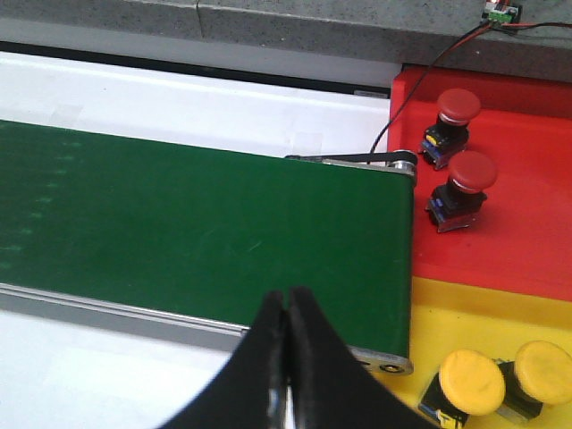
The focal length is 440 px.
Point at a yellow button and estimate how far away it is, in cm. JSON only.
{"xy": [542, 365], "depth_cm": 27.2}
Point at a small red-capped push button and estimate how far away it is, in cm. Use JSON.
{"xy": [459, 105], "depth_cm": 39.8}
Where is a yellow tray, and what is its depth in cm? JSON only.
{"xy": [492, 322], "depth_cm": 36.2}
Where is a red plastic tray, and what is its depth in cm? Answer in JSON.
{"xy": [517, 248], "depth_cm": 39.9}
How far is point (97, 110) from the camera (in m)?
0.51
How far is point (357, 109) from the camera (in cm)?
50.2
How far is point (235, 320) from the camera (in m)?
0.30
